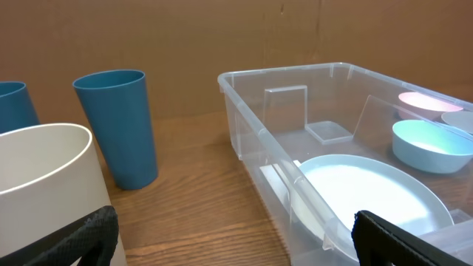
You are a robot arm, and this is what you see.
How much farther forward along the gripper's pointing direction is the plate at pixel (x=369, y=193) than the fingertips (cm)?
18.6 centimetres.

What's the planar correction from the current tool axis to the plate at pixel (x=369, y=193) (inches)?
Right 7.1 inches, down 5.7 inches.

